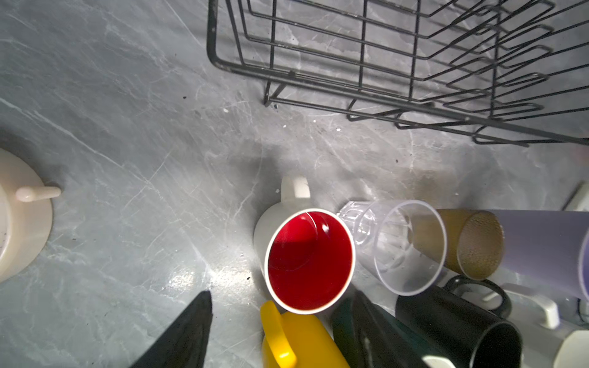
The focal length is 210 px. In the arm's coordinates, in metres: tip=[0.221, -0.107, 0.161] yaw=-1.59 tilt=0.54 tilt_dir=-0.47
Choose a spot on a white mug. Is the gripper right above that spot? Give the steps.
White mug: at (303, 243)
Where the gripper would land: (247, 235)
Gap right in the picture ≈ 0.066 m
Gap up in the picture ≈ -0.010 m
Picture right, in the arm's axes = (cos(yaw), sin(yaw)) = (cos(-1.59), sin(-1.59)) = (-0.019, -1.000)
Picture up, in the arm's axes = (-sin(yaw), cos(yaw)) = (1.000, -0.019)
Move = gap right × picture right + gap up × picture up = 0.066 × (-0.019, -1.000) + (-0.010) × (1.000, -0.019) = (-0.011, -0.066) m
New position = tip + move = (0.221, -0.107) + (-0.011, -0.066) = (0.210, -0.173) m
Length of the move = √((-0.011)² + (-0.066)²) = 0.067 m
Lined up (within 0.02 m)? 0.067 ≥ 0.02, so no
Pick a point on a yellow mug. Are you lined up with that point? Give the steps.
Yellow mug: at (301, 345)
Where the gripper would land: (247, 235)
Gap right in the picture ≈ 0.045 m
Gap up in the picture ≈ -0.086 m
Picture right, in the arm's axes = (cos(yaw), sin(yaw)) = (cos(-1.59), sin(-1.59)) = (-0.019, -1.000)
Picture up, in the arm's axes = (-sin(yaw), cos(yaw)) = (1.000, -0.019)
Move = gap right × picture right + gap up × picture up = 0.045 × (-0.019, -1.000) + (-0.086) × (1.000, -0.019) = (-0.087, -0.043) m
New position = tip + move = (0.221, -0.107) + (-0.087, -0.043) = (0.134, -0.150) m
Length of the move = √((-0.087)² + (-0.043)²) = 0.097 m
Lined up (within 0.02 m)? 0.097 ≥ 0.02, so no
